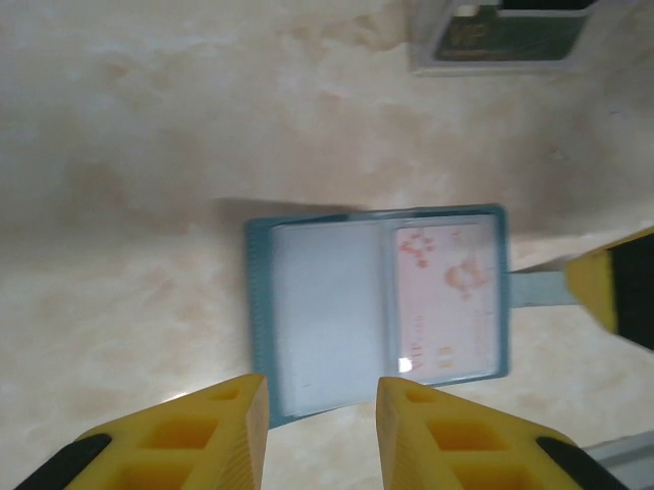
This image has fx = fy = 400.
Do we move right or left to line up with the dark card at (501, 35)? Right.
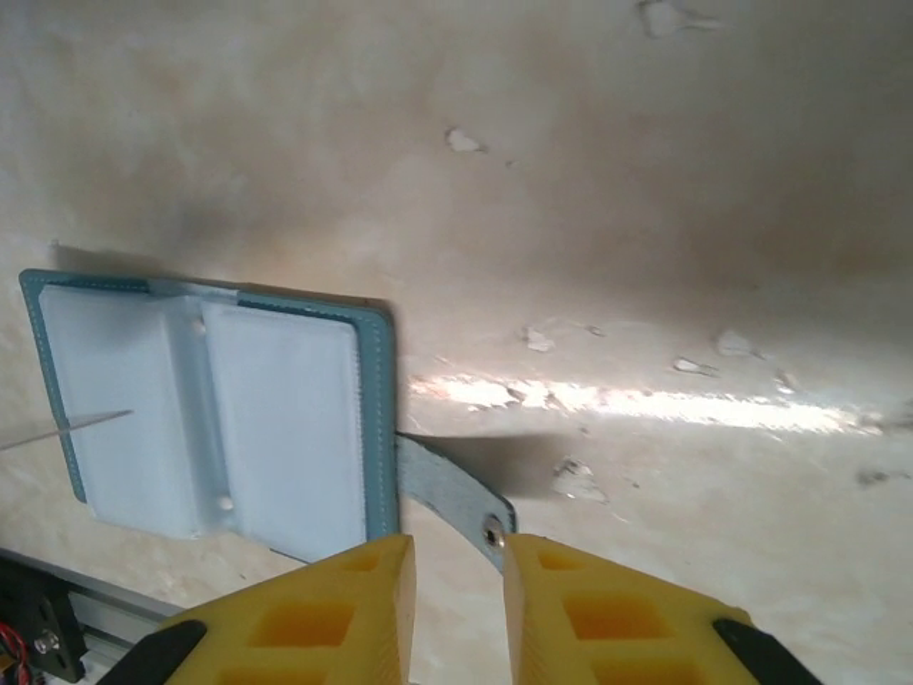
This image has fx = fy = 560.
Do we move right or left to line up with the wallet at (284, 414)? Left.
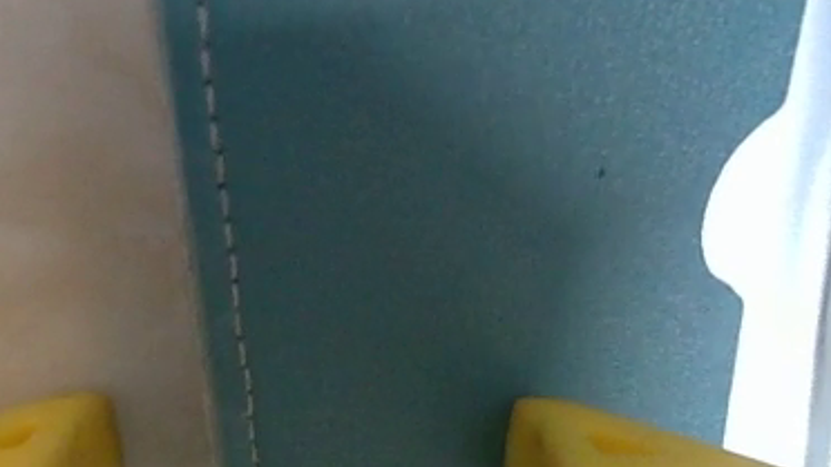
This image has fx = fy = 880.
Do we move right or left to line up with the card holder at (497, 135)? Right.
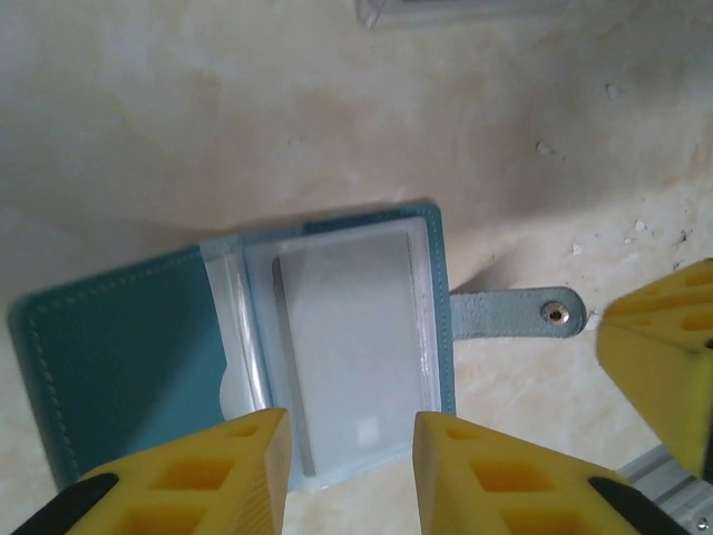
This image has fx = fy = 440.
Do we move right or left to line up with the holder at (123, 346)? Left.
